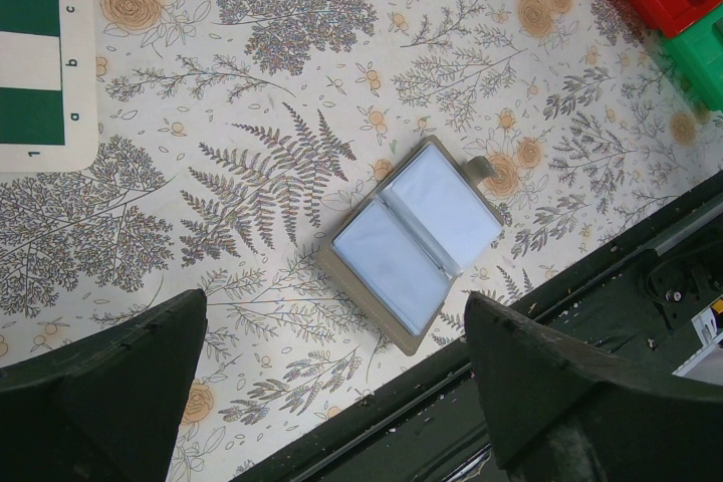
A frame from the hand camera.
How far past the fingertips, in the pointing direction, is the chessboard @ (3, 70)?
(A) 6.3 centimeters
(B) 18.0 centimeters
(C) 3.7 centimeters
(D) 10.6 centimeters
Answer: B
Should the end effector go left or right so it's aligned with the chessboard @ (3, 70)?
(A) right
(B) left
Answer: B
